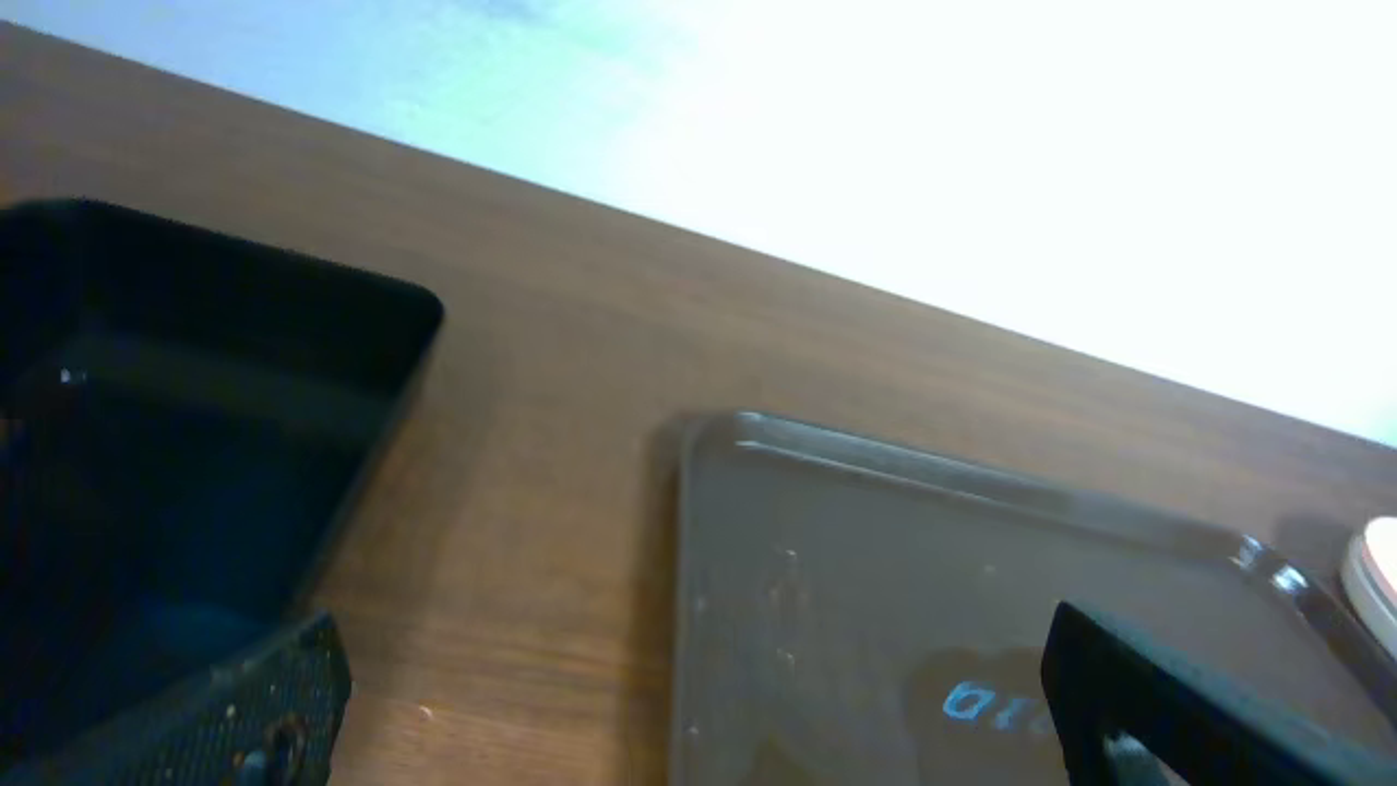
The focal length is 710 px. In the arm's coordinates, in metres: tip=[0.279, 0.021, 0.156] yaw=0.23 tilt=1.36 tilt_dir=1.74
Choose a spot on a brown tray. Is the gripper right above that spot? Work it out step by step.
Brown tray: at (885, 560)
Going straight down, the gripper lands: below the picture
Gap right in the picture ≈ 0.151 m
Gap up in the picture ≈ 0.178 m
Picture right, in the arm's axes = (cos(yaw), sin(yaw)) = (cos(0.23), sin(0.23)) = (0.974, 0.228)
Picture up, in the arm's axes = (-sin(yaw), cos(yaw)) = (-0.228, 0.974)
Move = gap right × picture right + gap up × picture up = 0.151 × (0.974, 0.228) + 0.178 × (-0.228, 0.974) = (0.106, 0.208) m
Target = tip + move = (0.279, 0.021) + (0.106, 0.208) = (0.385, 0.229) m
Length of the move = √(0.106² + 0.208²) = 0.233 m
Lined up (within 0.02 m)? 0.233 ≥ 0.02, so no
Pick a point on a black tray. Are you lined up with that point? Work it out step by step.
Black tray: at (210, 356)
Going straight down, the gripper lands: below the picture
Gap right in the picture ≈ -0.188 m
Gap up in the picture ≈ 0.215 m
Picture right, in the arm's axes = (cos(yaw), sin(yaw)) = (cos(0.23), sin(0.23)) = (0.974, 0.228)
Picture up, in the arm's axes = (-sin(yaw), cos(yaw)) = (-0.228, 0.974)
Move = gap right × picture right + gap up × picture up = -0.188 × (0.974, 0.228) + 0.215 × (-0.228, 0.974) = (-0.232, 0.167) m
Target = tip + move = (0.279, 0.021) + (-0.232, 0.167) = (0.047, 0.188) m
Length of the move = √((-0.232)² + 0.167²) = 0.286 m
Lined up (within 0.02 m)? 0.286 ≥ 0.02, so no
